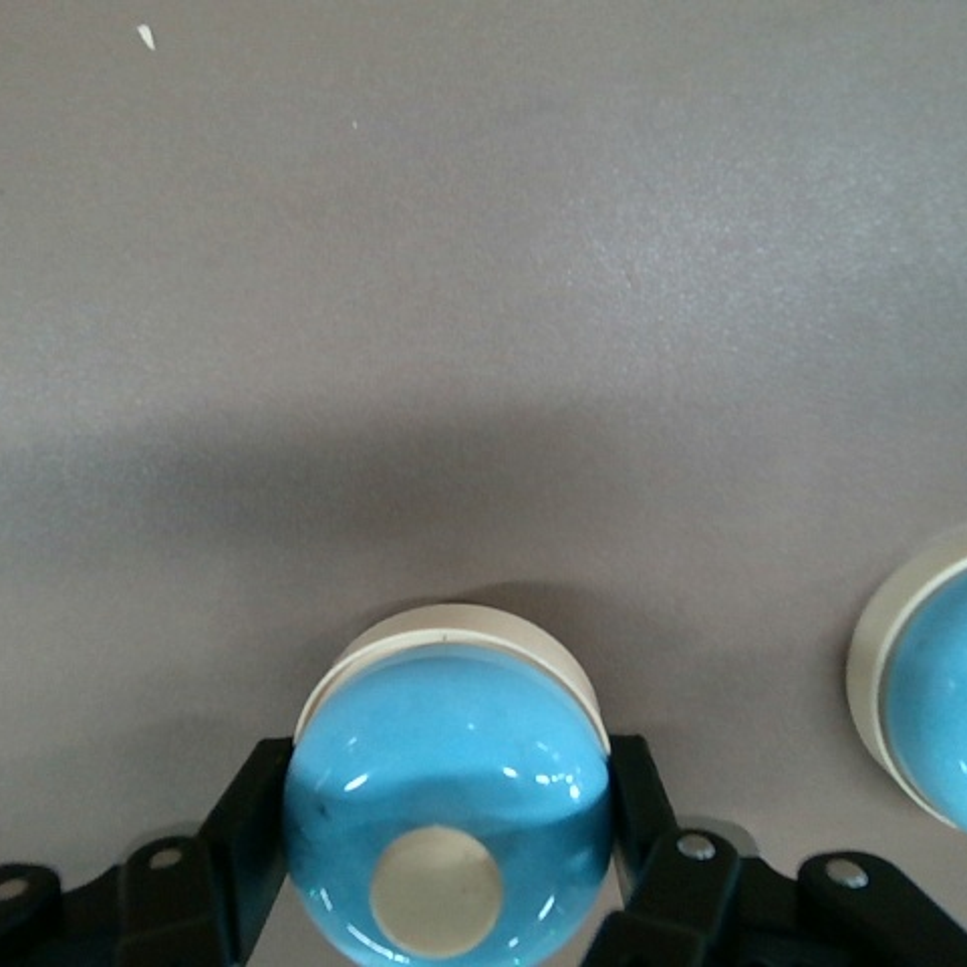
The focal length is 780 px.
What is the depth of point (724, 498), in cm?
16.4
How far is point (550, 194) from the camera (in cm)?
15.7
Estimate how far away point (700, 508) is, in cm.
16.4
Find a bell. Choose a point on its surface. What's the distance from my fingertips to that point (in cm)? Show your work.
Where the fingertips would meet: pixel (450, 770), depth ≈ 16.4 cm
Bell: pixel (448, 778), depth ≈ 11.9 cm
Forward = object depth − fingertip depth = 11.9 − 16.4 = -4.5 cm
Right of the fingertips ≈ 0.3 cm
Down from the fingertips ≈ -1.5 cm
Total distance = √(forward² + right² + down²) = √((-4.5)² + 0.3² + (-1.5)²) = 4.8 cm
